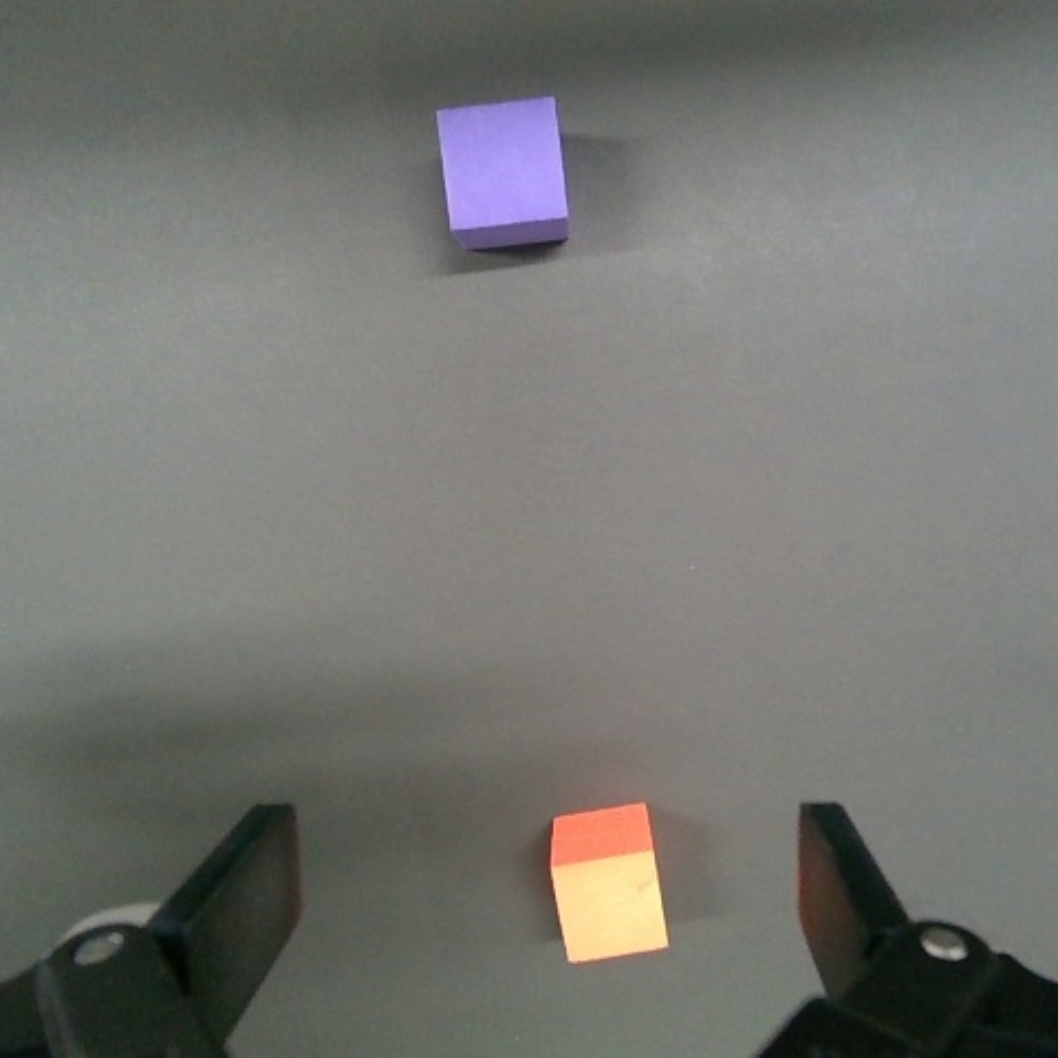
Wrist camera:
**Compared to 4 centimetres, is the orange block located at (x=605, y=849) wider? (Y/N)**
Y.

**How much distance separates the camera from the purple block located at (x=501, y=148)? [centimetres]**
Approx. 43.5 centimetres.

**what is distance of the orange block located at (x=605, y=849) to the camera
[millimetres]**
Approx. 506 millimetres.

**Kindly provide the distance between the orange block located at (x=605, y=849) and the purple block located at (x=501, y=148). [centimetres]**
Approx. 39.5 centimetres.

